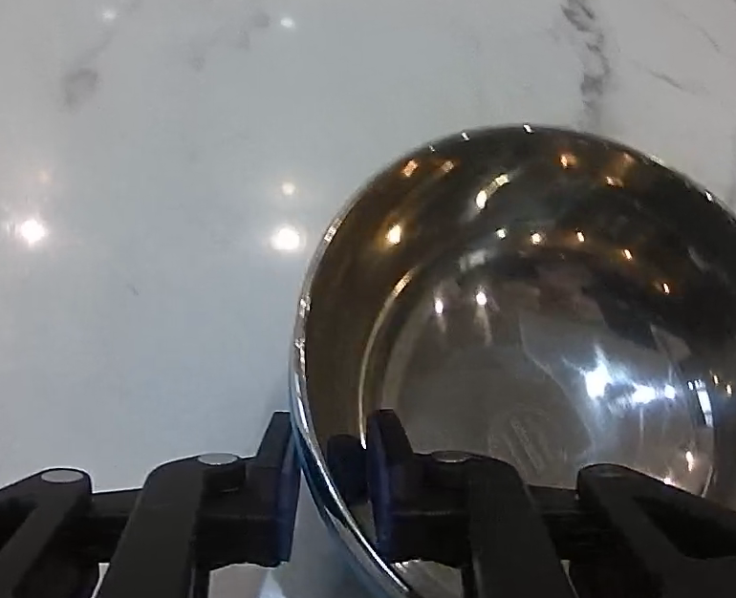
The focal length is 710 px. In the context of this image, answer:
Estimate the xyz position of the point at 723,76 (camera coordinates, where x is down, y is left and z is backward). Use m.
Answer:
(-0.113, -0.186, -0.327)

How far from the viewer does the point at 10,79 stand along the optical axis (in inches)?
9.67

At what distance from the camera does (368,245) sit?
0.16 m

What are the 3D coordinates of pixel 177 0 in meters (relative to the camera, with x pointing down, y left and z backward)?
(-0.129, 0.082, -0.283)

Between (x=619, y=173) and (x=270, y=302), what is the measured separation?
109 millimetres

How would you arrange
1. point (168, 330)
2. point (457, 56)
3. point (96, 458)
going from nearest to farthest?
point (96, 458)
point (168, 330)
point (457, 56)

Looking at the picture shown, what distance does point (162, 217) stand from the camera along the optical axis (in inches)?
8.92

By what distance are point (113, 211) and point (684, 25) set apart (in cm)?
31.0

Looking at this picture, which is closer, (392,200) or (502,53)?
(392,200)

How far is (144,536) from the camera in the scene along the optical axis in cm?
7.7

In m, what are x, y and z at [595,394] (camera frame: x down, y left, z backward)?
(0.023, -0.055, -0.167)

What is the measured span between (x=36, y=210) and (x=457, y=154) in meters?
0.14

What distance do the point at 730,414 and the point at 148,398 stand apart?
0.16 meters

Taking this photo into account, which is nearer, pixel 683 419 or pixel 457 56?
pixel 683 419

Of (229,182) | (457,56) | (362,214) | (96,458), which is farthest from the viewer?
(457,56)

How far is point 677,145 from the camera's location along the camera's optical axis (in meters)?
0.29

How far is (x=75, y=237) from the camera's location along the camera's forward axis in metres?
0.22

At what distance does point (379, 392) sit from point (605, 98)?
0.21 m

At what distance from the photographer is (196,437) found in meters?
0.19

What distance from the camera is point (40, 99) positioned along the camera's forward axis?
0.798 feet

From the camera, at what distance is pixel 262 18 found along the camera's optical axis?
0.28 metres

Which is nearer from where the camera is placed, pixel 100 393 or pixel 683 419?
pixel 683 419

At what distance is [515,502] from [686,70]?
30.9 centimetres
